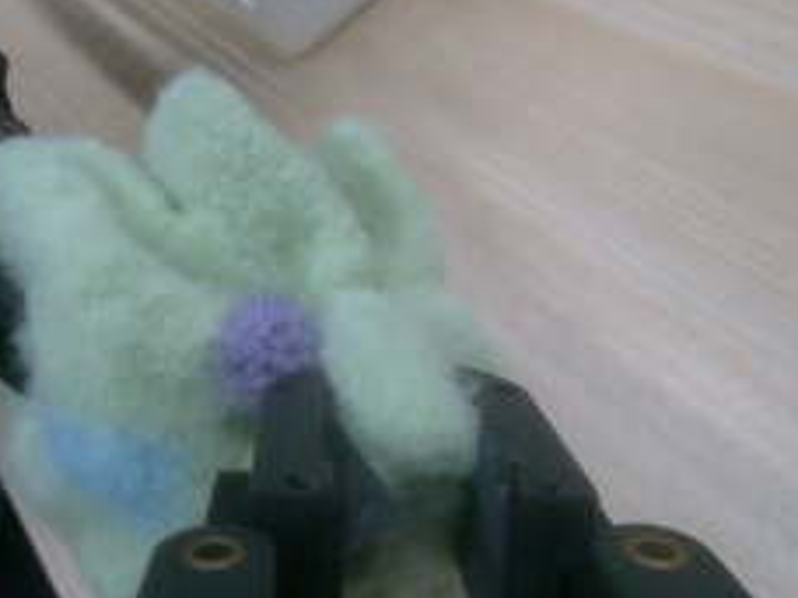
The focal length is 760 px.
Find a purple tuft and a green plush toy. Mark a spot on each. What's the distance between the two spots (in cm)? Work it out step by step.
Purple tuft: pixel (271, 333), depth: about 9.4 cm
Green plush toy: pixel (222, 264), depth: about 10.5 cm
Offset across the image: about 1.3 cm
Depth offset = 10.5 - 9.4 = 1.1 cm
Total distance = sqrt(offset across the image^2 + depth offset^2) = sqrt(1.3^2 + 1.1^2) = 1.7 cm
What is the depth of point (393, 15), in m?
0.222
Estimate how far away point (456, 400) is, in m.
0.088
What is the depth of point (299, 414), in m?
0.085
